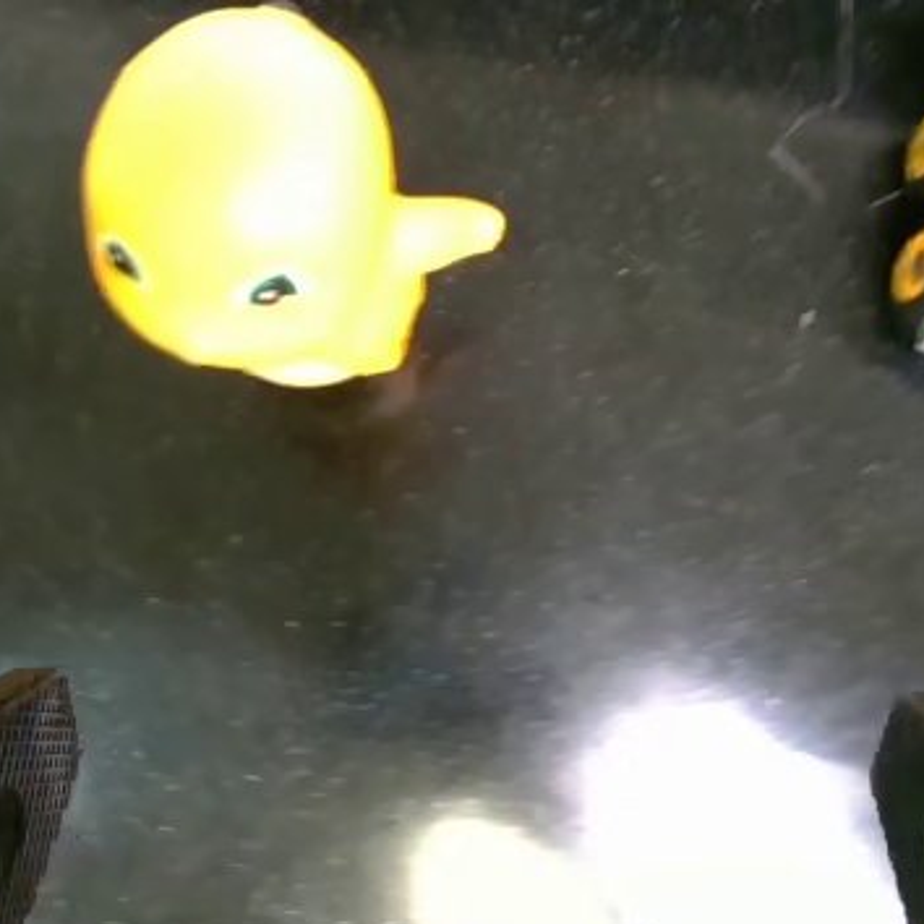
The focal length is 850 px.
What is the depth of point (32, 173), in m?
0.293
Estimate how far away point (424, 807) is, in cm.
26.5
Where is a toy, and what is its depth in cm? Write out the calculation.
Position in the image: (262, 249)
Edges: (144, 334), (379, 99)
Apparent size = √((379 - 144)² + (334 - 99)²) = 332 px
Actual size ≈ 6.5 cm
Depth = focal length × actual size / apparent size = 850 × 6.5 / 332 = 16.6 cm
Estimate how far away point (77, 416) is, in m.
0.283
